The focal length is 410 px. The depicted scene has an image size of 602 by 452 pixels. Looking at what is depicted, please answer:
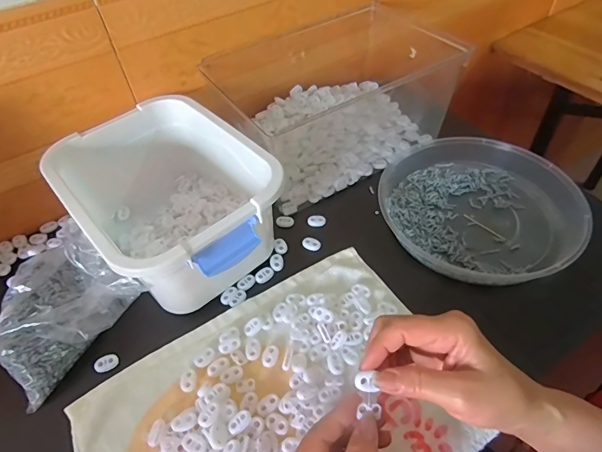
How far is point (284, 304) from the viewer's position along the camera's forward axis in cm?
44.5

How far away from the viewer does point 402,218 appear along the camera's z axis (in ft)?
1.702

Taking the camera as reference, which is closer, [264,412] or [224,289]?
[264,412]

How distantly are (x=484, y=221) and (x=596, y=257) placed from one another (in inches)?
42.31

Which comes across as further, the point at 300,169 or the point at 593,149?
the point at 593,149

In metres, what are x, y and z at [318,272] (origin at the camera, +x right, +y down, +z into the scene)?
(0.020, 0.054, 0.476)

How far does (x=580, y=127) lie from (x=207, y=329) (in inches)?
58.08

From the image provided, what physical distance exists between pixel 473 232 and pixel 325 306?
0.214 meters

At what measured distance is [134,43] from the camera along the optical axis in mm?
488

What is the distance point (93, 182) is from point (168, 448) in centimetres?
34.1

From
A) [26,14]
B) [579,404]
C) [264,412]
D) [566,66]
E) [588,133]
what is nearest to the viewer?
[579,404]

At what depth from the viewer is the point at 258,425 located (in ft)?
1.193

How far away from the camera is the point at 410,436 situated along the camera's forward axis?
0.358 metres

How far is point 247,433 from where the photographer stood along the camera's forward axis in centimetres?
35.9

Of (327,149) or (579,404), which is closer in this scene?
(579,404)

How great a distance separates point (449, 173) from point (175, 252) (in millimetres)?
391

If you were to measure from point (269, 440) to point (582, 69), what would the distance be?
85.3 cm

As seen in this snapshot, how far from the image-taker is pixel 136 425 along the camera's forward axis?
380 millimetres

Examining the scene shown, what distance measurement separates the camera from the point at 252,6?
1.774 feet

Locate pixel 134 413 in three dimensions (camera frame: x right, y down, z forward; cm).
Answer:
(-15.6, 17.6, 38.7)

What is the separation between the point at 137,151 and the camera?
55.3cm

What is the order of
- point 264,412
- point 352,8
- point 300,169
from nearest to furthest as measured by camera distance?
point 264,412
point 300,169
point 352,8

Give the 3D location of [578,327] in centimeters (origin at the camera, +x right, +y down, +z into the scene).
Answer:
(52.1, 18.9, 77.4)
